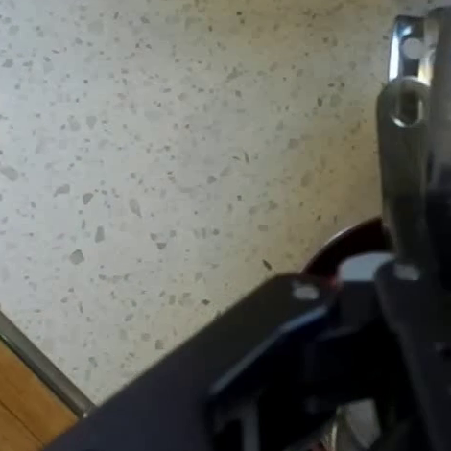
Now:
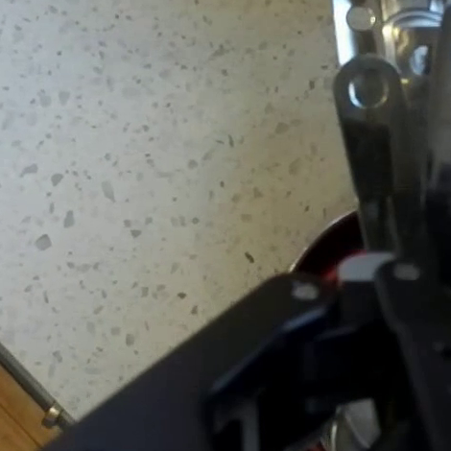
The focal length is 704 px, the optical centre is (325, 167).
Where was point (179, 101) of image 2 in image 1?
[198, 121]
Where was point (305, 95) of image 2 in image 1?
[314, 112]
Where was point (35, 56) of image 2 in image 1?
[63, 84]
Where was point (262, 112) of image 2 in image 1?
[274, 129]
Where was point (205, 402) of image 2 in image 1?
on the gripper
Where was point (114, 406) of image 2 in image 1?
on the gripper
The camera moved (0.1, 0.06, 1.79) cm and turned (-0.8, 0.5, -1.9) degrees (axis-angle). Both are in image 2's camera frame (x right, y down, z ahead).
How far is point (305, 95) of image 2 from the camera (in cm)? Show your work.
In image 1: (314, 112)
Lens distortion: small
With the camera's turn undone = (314, 112) rotated by (0.8, -0.5, 1.9) degrees = (310, 102)
Shift in y = 102 - 95 = 7 px, too small to triangulate
Depth by eye ≈ 24.8 cm
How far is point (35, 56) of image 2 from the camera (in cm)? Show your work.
In image 1: (63, 84)
Lens distortion: small
With the camera's turn undone = (63, 84) rotated by (0.8, -0.5, 1.9) degrees = (59, 65)
Shift in x = 59 - 35 = 24 px
Pixels from centre = 59 - 325 = -266 px
Depth = (focal length * move right - pixels from centre * move ahead) / shift = (704 * 0.1 - (-266) * 1.79) / 24 = (70.4 - (-476.14)) / 24 = 546.54 / 24 = 22.8 cm
